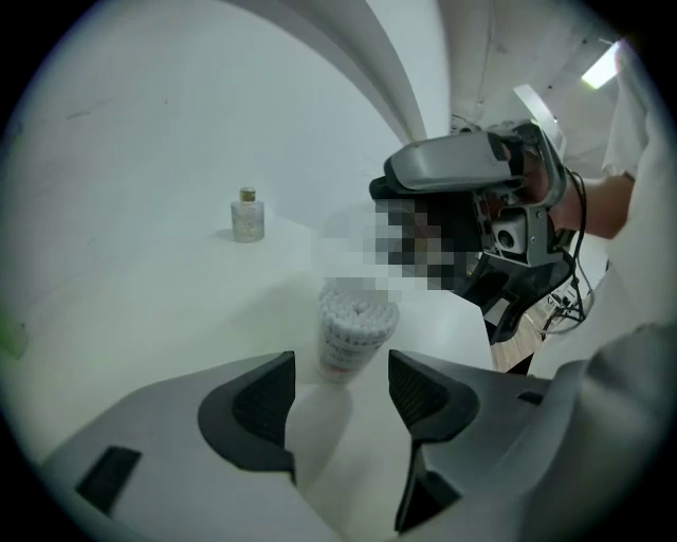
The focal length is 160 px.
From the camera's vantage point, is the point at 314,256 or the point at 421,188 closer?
the point at 421,188

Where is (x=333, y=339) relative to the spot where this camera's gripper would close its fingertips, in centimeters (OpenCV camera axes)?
(-1.1, -1.6, -2.2)

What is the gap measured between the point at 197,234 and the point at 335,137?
0.60m

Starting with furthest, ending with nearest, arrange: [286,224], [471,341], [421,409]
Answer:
[286,224] > [471,341] > [421,409]

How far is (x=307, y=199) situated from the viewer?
57.6 cm

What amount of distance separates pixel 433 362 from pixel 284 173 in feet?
1.84

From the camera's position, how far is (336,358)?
0.10 m

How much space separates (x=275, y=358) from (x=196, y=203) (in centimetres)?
40.9

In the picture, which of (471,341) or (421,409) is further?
(471,341)

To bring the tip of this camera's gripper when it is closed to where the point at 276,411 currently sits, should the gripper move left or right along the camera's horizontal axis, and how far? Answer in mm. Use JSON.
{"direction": "left", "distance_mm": 40}

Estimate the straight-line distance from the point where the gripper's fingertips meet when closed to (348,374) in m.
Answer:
0.02

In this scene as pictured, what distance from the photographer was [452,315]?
228mm

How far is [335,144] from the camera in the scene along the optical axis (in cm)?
55.2

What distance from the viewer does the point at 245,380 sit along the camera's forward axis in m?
0.05

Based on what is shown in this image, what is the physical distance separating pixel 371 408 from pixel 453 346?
14.1 cm

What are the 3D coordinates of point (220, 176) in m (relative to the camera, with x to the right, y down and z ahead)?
(-0.283, -0.231, 0.295)

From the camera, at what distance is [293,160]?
1.452 ft

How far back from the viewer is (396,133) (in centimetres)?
91.5

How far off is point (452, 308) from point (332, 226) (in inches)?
26.51

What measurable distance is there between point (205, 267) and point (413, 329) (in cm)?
32.0

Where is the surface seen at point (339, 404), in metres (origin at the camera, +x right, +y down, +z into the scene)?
(-0.001, 0.109, 0.111)

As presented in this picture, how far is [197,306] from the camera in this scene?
15.3cm

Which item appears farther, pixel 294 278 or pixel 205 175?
pixel 205 175

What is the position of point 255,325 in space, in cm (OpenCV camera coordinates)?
(-9.1, 5.7, 15.8)

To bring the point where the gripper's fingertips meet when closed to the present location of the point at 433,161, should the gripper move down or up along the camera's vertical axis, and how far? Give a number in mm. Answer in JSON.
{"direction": "up", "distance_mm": 110}

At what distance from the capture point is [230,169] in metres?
0.31

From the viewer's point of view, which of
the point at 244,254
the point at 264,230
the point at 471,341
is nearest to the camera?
the point at 471,341
